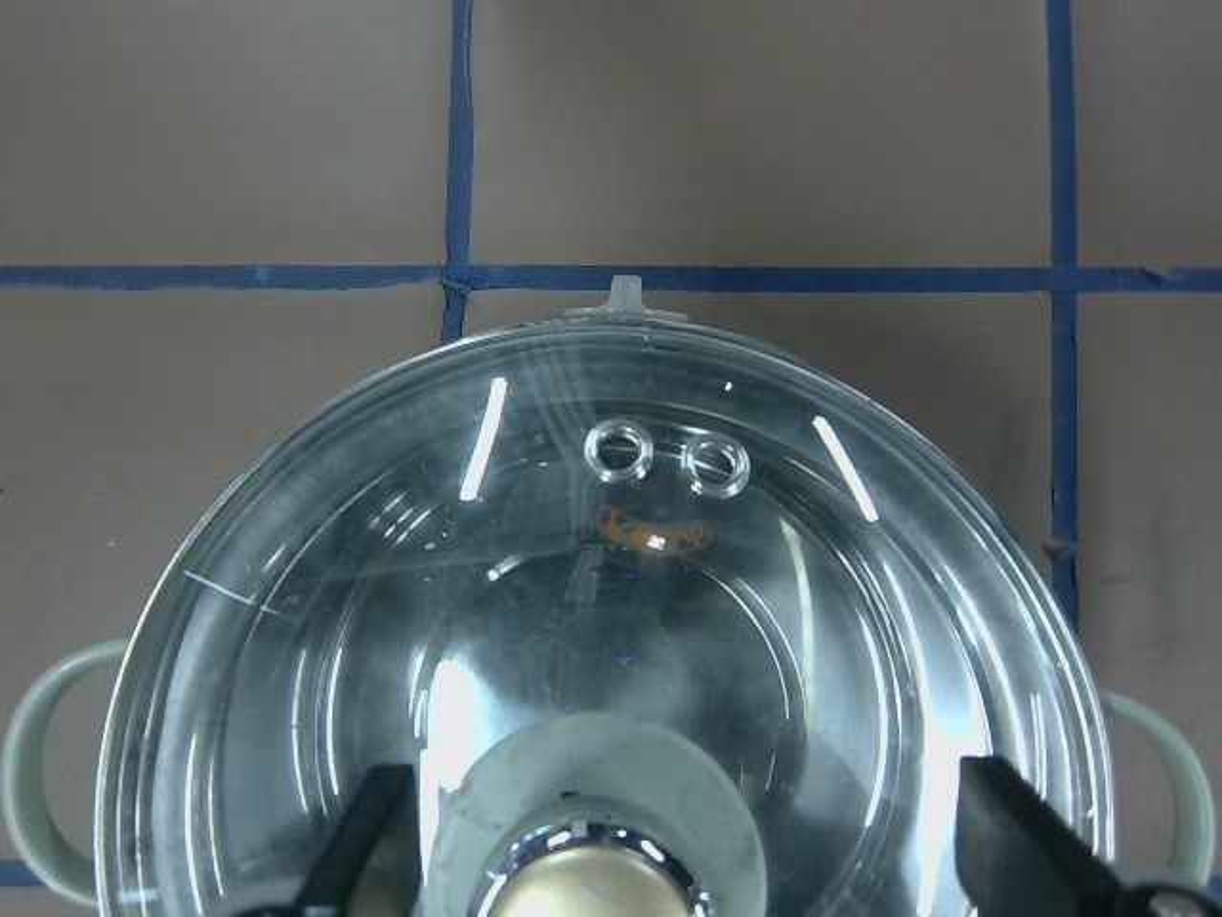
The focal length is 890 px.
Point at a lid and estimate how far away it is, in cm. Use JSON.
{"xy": [499, 602], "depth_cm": 30.2}
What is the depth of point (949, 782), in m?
0.254
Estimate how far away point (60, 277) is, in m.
0.358
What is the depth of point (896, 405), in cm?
34.7
